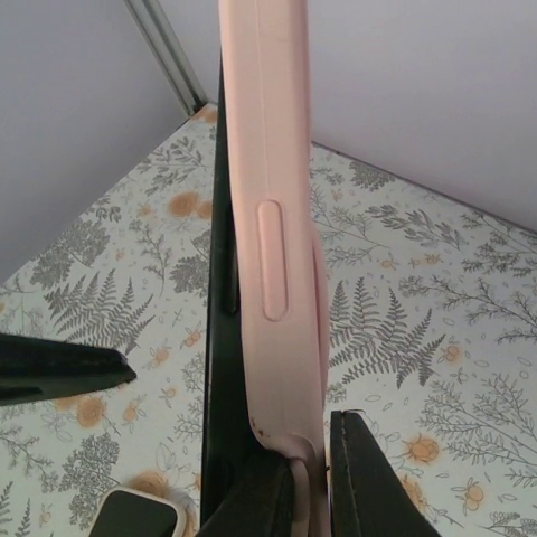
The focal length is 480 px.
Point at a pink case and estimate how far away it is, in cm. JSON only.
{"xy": [266, 69], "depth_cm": 6.9}
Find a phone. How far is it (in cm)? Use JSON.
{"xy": [134, 514], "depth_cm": 37.3}
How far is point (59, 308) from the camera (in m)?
0.534
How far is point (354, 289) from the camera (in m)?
0.451
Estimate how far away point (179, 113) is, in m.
0.722
